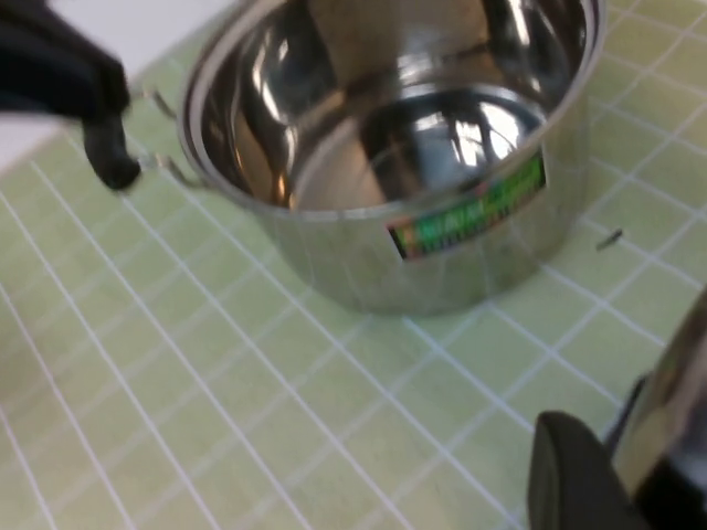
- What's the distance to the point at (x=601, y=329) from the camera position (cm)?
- 37.0 cm.
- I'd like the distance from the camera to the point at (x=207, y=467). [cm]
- 39.8 cm.
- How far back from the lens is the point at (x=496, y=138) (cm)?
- 44.4 cm.
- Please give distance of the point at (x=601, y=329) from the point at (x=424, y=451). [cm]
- 11.8 cm.
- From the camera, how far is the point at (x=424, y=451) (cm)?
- 36.5 cm.
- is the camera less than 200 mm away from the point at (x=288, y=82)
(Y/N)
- N.
